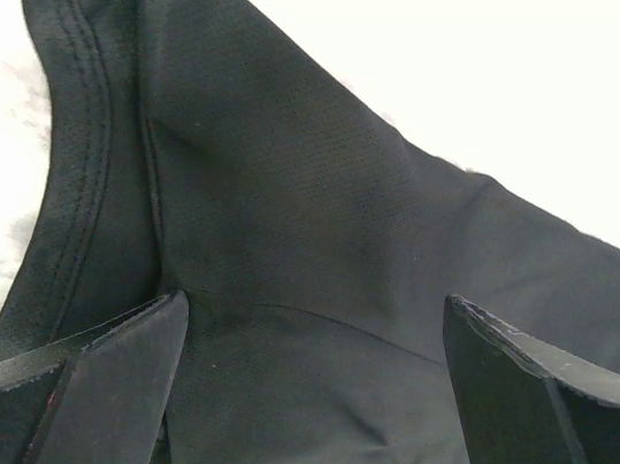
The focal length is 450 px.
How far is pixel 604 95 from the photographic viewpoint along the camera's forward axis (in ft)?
0.645

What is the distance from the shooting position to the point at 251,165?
145 millimetres

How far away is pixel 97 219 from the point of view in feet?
0.434

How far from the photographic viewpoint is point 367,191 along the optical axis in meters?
0.160

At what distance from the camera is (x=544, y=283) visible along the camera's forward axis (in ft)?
0.751

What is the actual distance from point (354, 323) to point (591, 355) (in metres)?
0.179

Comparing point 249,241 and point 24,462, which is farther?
point 249,241

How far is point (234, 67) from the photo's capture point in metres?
0.130

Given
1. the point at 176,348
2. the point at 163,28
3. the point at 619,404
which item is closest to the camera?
the point at 619,404

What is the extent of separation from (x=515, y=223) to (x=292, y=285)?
0.355ft

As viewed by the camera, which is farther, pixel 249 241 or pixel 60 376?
pixel 249 241

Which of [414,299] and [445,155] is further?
[414,299]

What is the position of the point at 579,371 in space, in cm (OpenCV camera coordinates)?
(5.1, 2.6, 8.1)

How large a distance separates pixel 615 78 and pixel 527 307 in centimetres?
11.6

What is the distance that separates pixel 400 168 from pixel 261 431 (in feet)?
0.402

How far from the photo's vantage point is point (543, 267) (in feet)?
0.727

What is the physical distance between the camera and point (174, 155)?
13.7 centimetres

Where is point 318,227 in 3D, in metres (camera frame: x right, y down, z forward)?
(0.003, -0.001, 0.162)

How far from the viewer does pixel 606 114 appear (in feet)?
0.660

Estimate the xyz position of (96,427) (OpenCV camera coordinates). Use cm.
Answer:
(-4.5, 4.2, 9.5)

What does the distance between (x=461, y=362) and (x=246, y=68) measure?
0.104 meters

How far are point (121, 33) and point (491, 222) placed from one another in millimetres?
157

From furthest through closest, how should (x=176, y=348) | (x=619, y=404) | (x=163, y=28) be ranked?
(x=176, y=348) > (x=163, y=28) > (x=619, y=404)
